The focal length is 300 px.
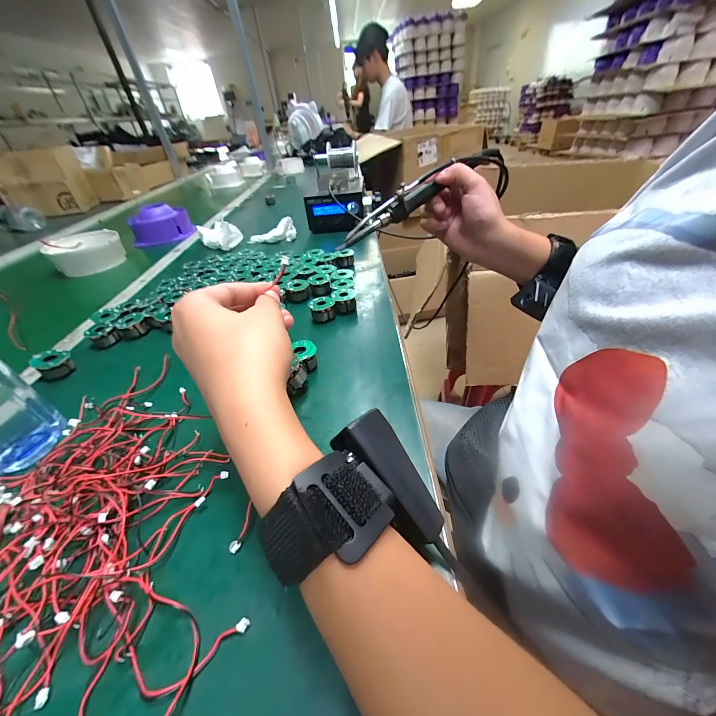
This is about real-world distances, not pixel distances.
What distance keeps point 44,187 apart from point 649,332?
1.54m

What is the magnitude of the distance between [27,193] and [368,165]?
1.40m

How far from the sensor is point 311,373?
301 mm

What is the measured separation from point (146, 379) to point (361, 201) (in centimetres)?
51.8

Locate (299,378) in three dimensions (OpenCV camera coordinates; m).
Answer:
(-0.053, 0.019, 0.275)

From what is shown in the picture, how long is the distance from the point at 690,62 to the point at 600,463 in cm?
281.9

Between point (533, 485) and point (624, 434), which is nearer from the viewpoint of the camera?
point (624, 434)

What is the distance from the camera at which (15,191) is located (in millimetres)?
1003

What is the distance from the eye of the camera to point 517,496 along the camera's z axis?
202mm

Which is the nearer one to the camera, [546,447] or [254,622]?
[254,622]

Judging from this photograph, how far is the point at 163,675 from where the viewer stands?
145 millimetres

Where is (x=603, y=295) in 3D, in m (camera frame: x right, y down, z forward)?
(0.142, -0.036, 0.176)

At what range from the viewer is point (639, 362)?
5.99 inches

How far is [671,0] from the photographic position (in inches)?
63.15

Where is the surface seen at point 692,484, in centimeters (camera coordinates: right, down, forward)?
(12.6, 4.8, 11.5)

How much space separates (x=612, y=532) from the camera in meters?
0.14

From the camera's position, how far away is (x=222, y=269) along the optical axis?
0.49 meters

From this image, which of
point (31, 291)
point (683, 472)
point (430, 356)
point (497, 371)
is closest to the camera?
point (683, 472)

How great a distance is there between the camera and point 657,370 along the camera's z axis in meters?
0.14

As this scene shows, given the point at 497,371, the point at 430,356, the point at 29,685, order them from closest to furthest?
the point at 29,685, the point at 497,371, the point at 430,356

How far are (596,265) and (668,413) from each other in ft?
0.32

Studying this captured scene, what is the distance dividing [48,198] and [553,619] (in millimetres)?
1608
